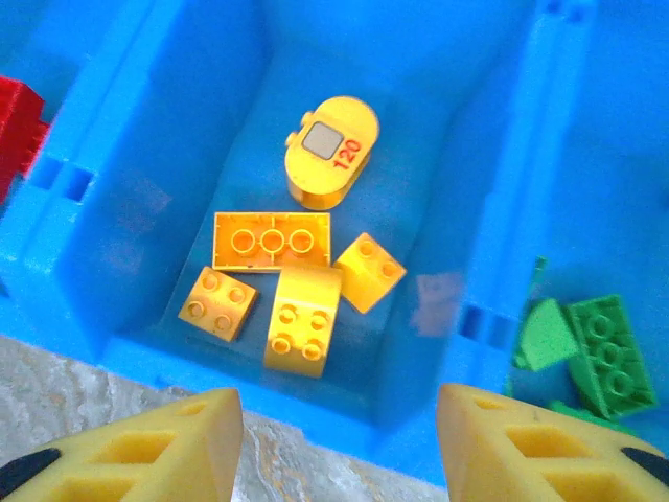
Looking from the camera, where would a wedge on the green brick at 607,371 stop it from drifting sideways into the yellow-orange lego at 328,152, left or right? left
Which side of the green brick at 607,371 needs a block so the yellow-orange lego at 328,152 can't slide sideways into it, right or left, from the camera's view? left
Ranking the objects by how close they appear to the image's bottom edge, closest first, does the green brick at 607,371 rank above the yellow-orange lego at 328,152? yes
